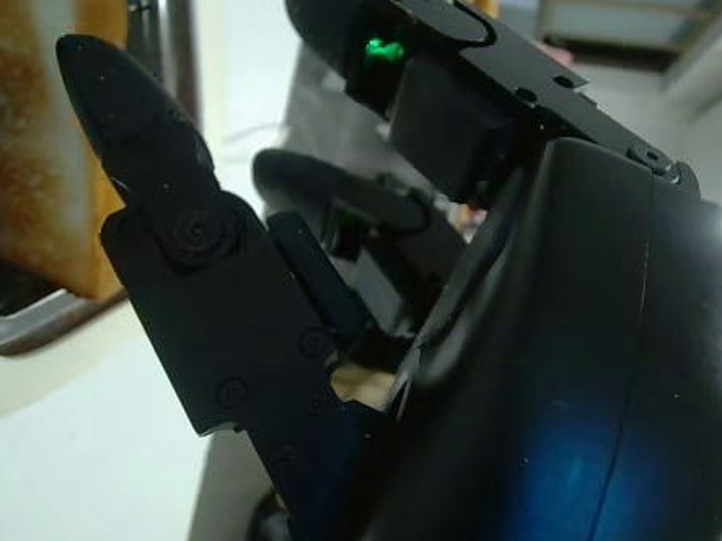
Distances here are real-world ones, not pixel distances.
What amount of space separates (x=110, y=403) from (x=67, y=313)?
32.1 cm

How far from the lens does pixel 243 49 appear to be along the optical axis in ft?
1.643

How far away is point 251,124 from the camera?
54.5cm

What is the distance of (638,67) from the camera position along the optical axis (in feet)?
14.254

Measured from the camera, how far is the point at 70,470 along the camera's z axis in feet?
1.328

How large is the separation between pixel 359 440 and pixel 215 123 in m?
0.164

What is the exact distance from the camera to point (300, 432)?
0.232 ft

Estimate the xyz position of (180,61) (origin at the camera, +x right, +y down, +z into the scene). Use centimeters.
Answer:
(-6.5, -7.6, 18.0)

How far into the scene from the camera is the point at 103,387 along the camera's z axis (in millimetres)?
416

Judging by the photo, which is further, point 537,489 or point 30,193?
point 30,193

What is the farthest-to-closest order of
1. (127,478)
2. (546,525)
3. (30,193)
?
(127,478), (30,193), (546,525)

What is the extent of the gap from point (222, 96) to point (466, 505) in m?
0.189

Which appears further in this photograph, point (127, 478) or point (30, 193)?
point (127, 478)

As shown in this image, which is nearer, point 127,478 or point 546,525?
point 546,525

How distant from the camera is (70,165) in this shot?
132 millimetres

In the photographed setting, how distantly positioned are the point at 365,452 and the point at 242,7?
1.685 feet

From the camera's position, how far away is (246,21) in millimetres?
496

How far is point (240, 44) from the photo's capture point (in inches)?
19.38

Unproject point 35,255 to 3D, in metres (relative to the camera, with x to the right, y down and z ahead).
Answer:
(-0.088, -0.004, 0.140)

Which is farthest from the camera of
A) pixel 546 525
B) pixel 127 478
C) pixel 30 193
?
pixel 127 478

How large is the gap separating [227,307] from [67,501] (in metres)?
0.432

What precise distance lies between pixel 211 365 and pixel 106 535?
0.503 m

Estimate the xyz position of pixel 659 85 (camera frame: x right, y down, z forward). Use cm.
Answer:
(279.5, -173.5, 433.3)
